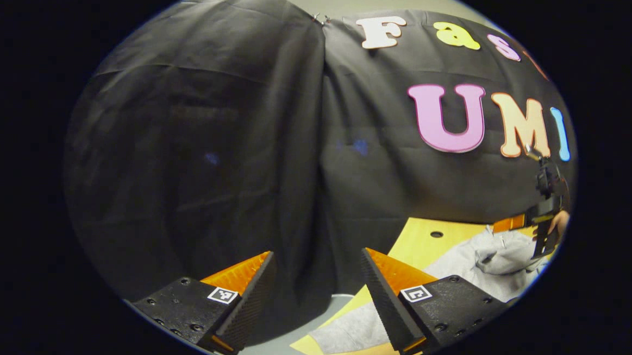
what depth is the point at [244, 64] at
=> 376 millimetres.
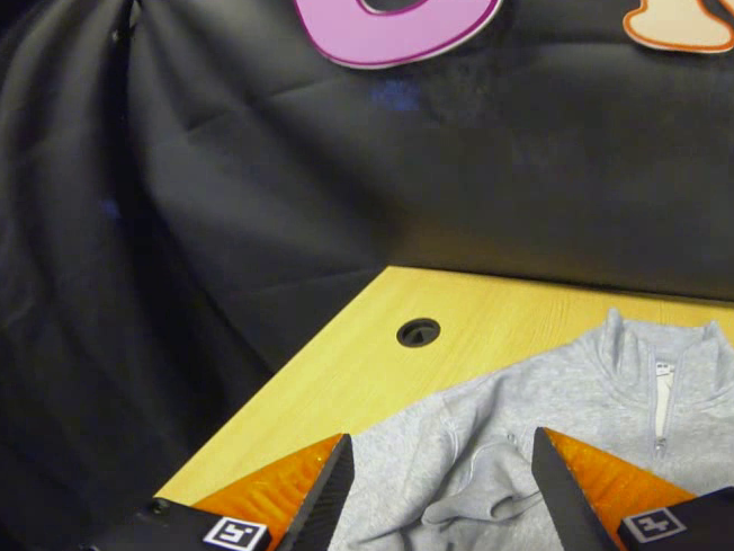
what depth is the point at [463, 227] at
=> 459 millimetres.
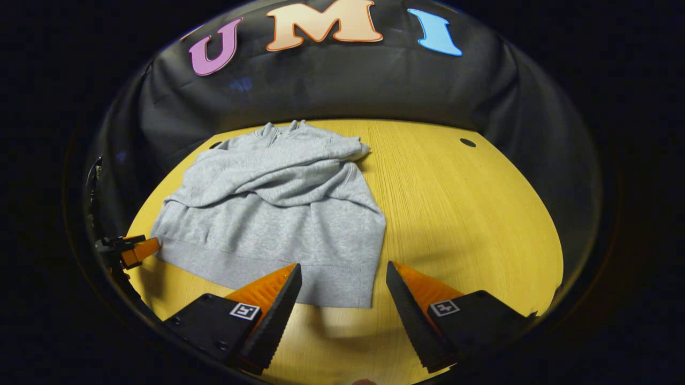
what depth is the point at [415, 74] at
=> 382 millimetres.
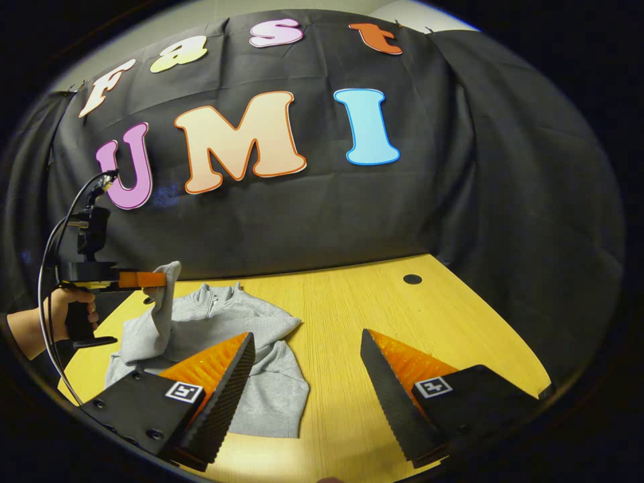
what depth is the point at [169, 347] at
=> 324 millimetres.
